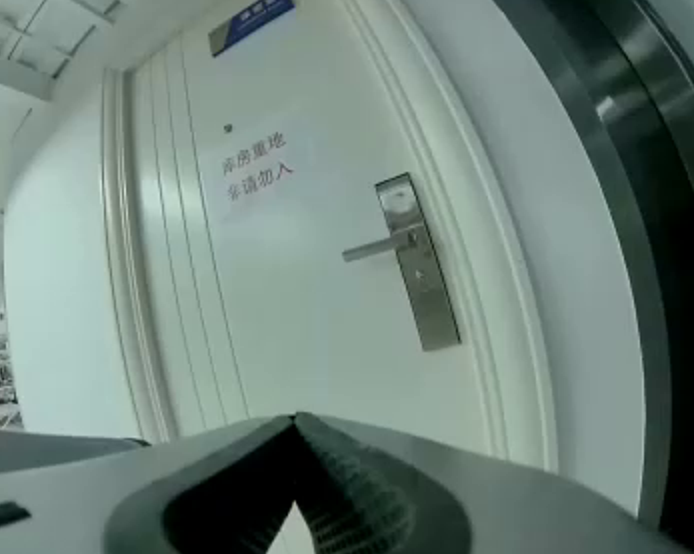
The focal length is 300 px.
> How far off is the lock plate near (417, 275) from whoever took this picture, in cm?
56 cm
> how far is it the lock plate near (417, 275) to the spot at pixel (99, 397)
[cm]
117 cm
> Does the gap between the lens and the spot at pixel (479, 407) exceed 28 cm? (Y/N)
Y
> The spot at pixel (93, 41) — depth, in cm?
113 cm
